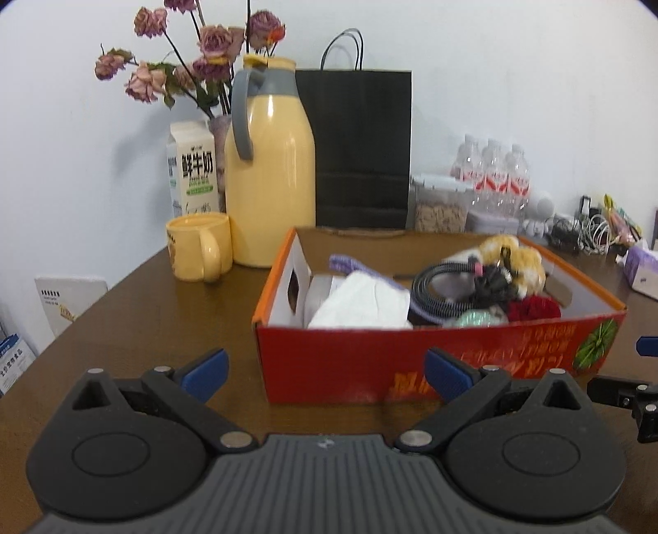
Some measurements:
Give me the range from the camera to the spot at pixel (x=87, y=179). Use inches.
24.8

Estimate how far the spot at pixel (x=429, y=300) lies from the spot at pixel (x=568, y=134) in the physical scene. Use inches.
28.9

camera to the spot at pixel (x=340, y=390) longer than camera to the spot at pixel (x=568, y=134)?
no

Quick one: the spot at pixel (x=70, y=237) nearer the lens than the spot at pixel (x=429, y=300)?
no

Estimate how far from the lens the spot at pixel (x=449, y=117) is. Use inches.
22.7

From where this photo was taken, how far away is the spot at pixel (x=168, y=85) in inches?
16.1

